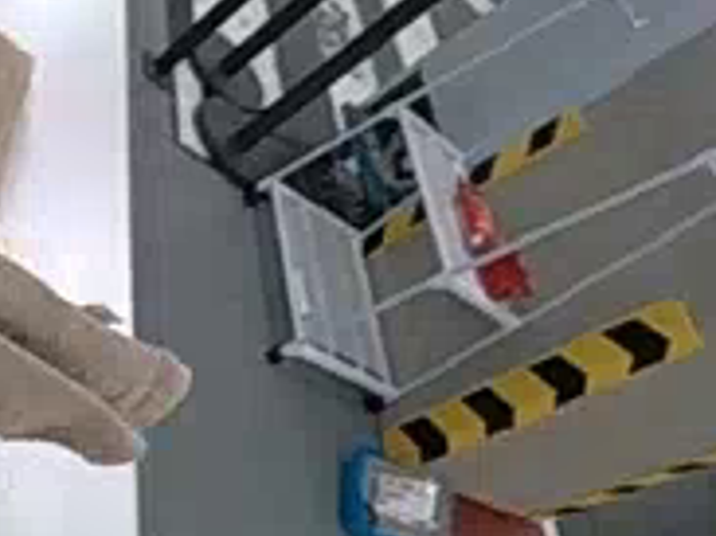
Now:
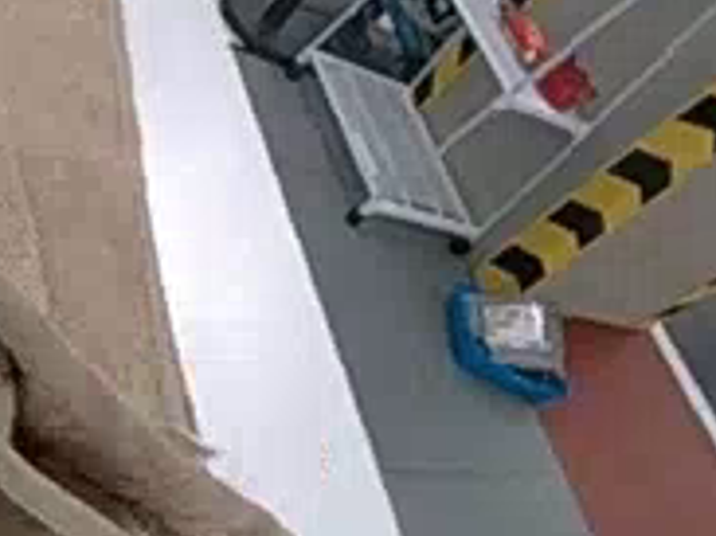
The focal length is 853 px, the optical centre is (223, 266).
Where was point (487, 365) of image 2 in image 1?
[370, 534]
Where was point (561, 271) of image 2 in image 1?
[464, 454]
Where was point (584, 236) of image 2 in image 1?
[492, 426]
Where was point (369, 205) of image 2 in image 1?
[292, 346]
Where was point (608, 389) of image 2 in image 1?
out of view
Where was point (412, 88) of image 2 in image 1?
[364, 235]
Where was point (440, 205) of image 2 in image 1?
[363, 360]
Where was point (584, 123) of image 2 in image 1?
[515, 317]
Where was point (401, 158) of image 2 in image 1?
[335, 305]
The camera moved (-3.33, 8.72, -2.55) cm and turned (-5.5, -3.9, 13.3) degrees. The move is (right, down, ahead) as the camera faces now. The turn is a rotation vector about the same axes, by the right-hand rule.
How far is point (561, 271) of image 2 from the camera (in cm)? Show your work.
In image 1: (464, 454)
Lens distortion: small
Without the rotation = (464, 454) rotated by (5.5, 3.9, -13.3) degrees = (552, 306)
Shift in y = 306 - 271 = 35 px
Pixels from centre = 306 - 266 = 40 px
Depth = (focal length * move down - pixels from centre * move ahead) / shift = (853 * 8.72 - 40 * (-2.55)) / 35 = (7438.16 - (-102)) / 35 = 7540.16 / 35 = 215.4 cm
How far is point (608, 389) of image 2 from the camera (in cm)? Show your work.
In image 1: out of view, so can't triangulate
Depth ≈ 232.9 cm
